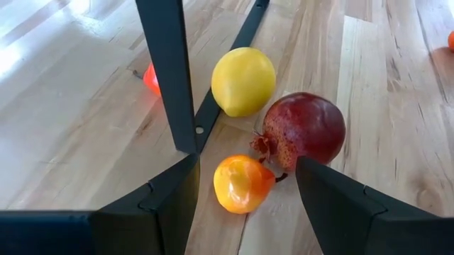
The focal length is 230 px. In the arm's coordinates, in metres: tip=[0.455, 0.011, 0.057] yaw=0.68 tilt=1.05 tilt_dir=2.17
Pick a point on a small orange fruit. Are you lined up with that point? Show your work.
Small orange fruit: pixel (243, 180)
Going straight down, the gripper lands at: (243, 184)
Gap right in the picture ~ 0.000 m
Gap up in the picture ~ 0.001 m
Picture right, in the arm's axes = (cos(yaw), sin(yaw)) = (cos(0.68), sin(0.68)) = (0.778, 0.629)
Picture up, in the arm's axes = (-sin(yaw), cos(yaw)) = (-0.629, 0.778)
Move = gap right * picture right + gap up * picture up = 0.000 * (0.778, 0.629) + 0.001 * (-0.629, 0.778) = (-0.001, 0.001) m
Target = tip + move = (0.455, 0.011) + (-0.001, 0.001) = (0.454, 0.012) m
Length of the move = sqrt((-0.001)**2 + 0.001**2) = 0.001 m
Lined up (within 0.02 m)? 0.001 < 0.02, so yes
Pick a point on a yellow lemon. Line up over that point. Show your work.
Yellow lemon: pixel (243, 78)
Going straight down, the gripper lands at: (243, 184)
Gap right in the picture ~ -0.001 m
Gap up in the picture ~ 0.062 m
Picture right, in the arm's axes = (cos(yaw), sin(yaw)) = (cos(0.68), sin(0.68)) = (0.778, 0.629)
Picture up, in the arm's axes = (-sin(yaw), cos(yaw)) = (-0.629, 0.778)
Move = gap right * picture right + gap up * picture up = -0.001 * (0.778, 0.629) + 0.062 * (-0.629, 0.778) = (-0.040, 0.048) m
Target = tip + move = (0.455, 0.011) + (-0.040, 0.048) = (0.415, 0.059) m
Length of the move = sqrt((-0.040)**2 + 0.048**2) = 0.062 m
Already lined up (within 0.02 m)? 0.062 >= 0.02, so no
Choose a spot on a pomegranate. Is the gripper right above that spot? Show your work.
Pomegranate: pixel (303, 131)
Going straight down, the gripper lands at: (243, 184)
Gap right in the picture ~ 0.030 m
Gap up in the picture ~ 0.023 m
Picture right, in the arm's axes = (cos(yaw), sin(yaw)) = (cos(0.68), sin(0.68)) = (0.778, 0.629)
Picture up, in the arm's axes = (-sin(yaw), cos(yaw)) = (-0.629, 0.778)
Move = gap right * picture right + gap up * picture up = 0.030 * (0.778, 0.629) + 0.023 * (-0.629, 0.778) = (0.009, 0.037) m
Target = tip + move = (0.455, 0.011) + (0.009, 0.037) = (0.464, 0.048) m
Length of the move = sqrt(0.009**2 + 0.037**2) = 0.038 m
Lined up (within 0.02 m)? 0.038 >= 0.02, so no
